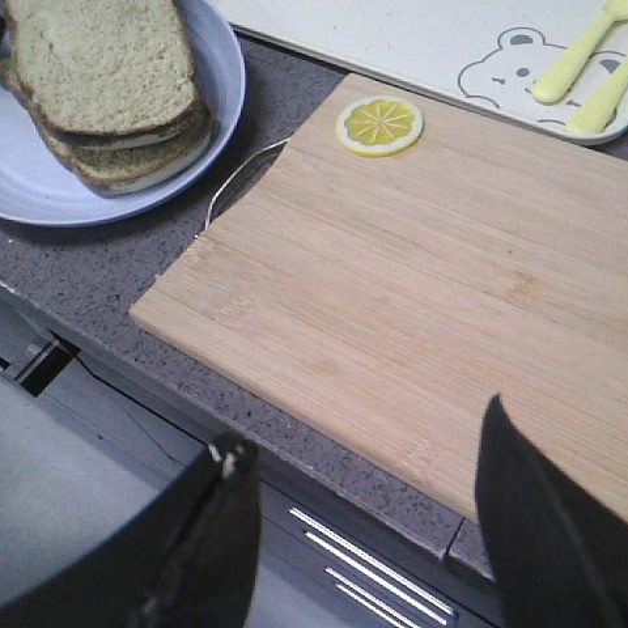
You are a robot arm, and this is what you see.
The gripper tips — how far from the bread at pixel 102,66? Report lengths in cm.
39.1 centimeters
